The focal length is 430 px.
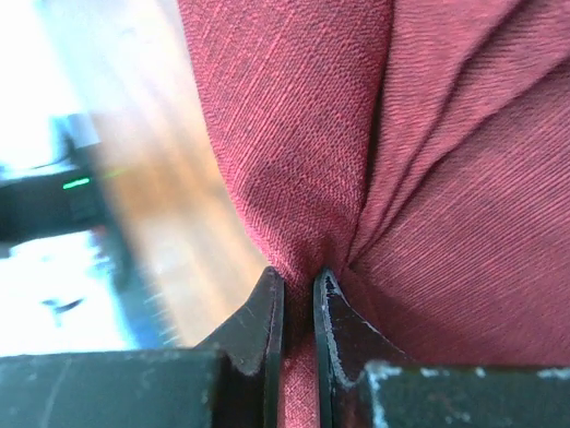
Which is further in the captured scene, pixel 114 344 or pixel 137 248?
pixel 114 344

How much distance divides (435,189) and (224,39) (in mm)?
76

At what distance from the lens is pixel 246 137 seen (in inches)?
5.11

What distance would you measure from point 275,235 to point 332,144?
0.030 meters

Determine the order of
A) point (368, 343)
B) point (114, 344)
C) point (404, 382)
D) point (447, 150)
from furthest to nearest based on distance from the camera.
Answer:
1. point (114, 344)
2. point (447, 150)
3. point (368, 343)
4. point (404, 382)

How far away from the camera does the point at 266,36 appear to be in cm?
12.2

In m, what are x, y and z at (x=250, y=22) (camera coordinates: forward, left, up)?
(0.124, 0.010, 0.055)

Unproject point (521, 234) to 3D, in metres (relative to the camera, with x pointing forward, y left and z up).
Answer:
(0.097, -0.055, -0.005)

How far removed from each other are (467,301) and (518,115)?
49 millimetres

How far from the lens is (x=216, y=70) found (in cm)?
13.5

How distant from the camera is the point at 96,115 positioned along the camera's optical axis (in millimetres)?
381

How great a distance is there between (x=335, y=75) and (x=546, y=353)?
0.088 m

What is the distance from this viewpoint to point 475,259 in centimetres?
10.6

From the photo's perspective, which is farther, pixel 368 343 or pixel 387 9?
pixel 387 9

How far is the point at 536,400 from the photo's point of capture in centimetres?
3.0

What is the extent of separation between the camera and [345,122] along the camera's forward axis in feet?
0.388

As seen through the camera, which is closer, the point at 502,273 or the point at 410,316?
the point at 502,273

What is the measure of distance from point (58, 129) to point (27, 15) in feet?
0.690

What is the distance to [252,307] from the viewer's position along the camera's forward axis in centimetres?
10.5

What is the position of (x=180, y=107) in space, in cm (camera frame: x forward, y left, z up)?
(23.9, 5.7, 5.8)

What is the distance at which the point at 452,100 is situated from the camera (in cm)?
10.5

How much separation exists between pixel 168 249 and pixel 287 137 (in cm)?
19.6

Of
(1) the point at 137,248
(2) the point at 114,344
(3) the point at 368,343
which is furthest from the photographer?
(2) the point at 114,344
